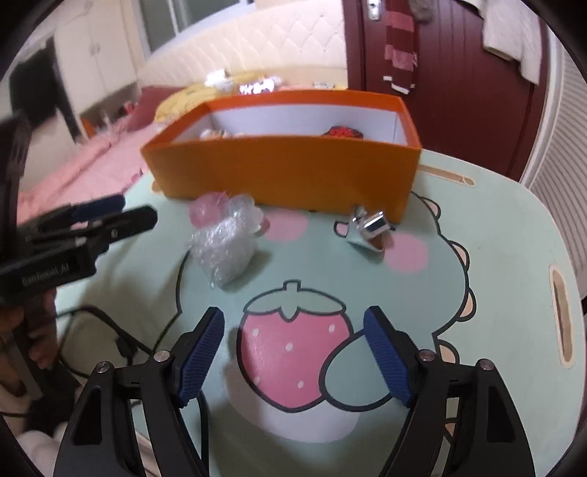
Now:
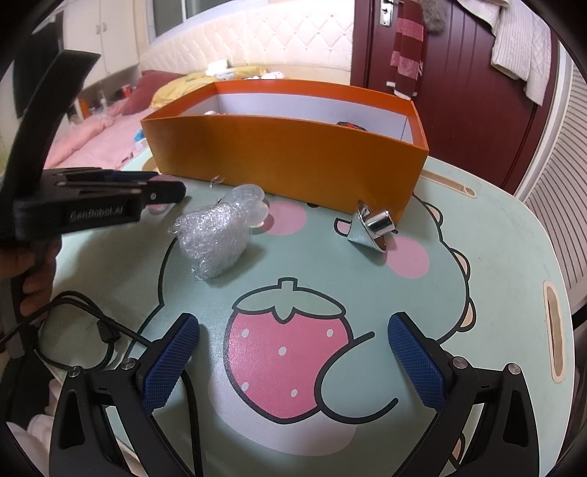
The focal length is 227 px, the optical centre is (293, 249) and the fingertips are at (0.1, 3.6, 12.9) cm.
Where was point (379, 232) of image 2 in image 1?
[375, 232]
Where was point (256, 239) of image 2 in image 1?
[262, 246]
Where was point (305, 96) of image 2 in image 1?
[296, 105]
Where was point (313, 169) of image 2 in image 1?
[308, 180]
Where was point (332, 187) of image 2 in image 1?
[328, 193]
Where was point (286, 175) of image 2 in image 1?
[284, 187]
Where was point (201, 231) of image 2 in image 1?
[212, 243]
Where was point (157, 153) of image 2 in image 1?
[158, 177]
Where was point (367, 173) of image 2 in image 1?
[360, 178]
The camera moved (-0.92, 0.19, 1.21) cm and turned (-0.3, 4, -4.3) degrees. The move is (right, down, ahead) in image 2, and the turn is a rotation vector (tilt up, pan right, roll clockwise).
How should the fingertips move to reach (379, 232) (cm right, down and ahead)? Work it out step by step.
Same point in image 1: (375, 232)
Lens distortion: small
Without the rotation = (375, 232) rotated by (0.3, -4, 4.3) degrees = (359, 237)
Disparity in x = 359 - 379 = -20 px
Pixels from centre = 359 - 293 = 66 px
Depth = (focal length * move right - pixels from centre * move ahead) / disparity = (227 * (-0.92) - 66 * 1.21) / (-20) = (-208.84 - 79.86) / (-20) = -288.7 / (-20) = 14.4 cm
Right of the camera ≈ 5.8 cm
Down from the camera ≈ -1.2 cm
From the fingertips = (right, down, depth) - fingertips = (5.8, -1.2, 14.4) - (0.1, 3.6, 12.9) = (5.7, -4.8, 1.5) cm
Between the fingers? no
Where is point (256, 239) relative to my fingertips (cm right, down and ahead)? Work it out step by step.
Same point in image 1: (262, 246)
Lens distortion: small
Without the rotation = (262, 246) rotated by (0.3, -4, 4.3) degrees = (246, 242)
Disparity in x = 246 - 256 = -10 px
Pixels from centre = 246 - 293 = -47 px
Depth = (focal length * move right - pixels from centre * move ahead) / disparity = (227 * (-0.92) - (-47) * 1.21) / (-10) = (-208.84 - (-56.87)) / (-10) = -151.97 / (-10) = 15.2 cm
Right of the camera = (x - centre x) * depth / focal length = (256 - 293) * 15.2 / 227 = -2.5 cm
Down from the camera = (y - centre y) * depth / focal length = (239 - 249) * 15.2 / 227 = -0.7 cm
From the fingertips = (right, down, depth) - fingertips = (-2.5, -0.7, 15.2) - (0.1, 3.6, 12.9) = (-2.6, -4.3, 2.3) cm
Between the fingers? no
